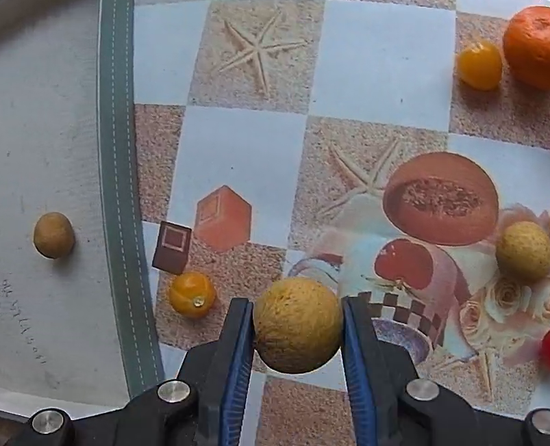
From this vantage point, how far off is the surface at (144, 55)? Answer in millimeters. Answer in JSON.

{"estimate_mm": 223}

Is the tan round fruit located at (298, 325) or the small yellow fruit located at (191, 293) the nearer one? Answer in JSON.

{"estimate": "tan round fruit"}

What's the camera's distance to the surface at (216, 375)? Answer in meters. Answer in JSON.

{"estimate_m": 0.083}

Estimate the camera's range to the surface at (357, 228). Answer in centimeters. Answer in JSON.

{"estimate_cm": 18.8}

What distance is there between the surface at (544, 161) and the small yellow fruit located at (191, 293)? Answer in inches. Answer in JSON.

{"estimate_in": 6.9}

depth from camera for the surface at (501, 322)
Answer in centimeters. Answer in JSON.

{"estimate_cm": 16.8}

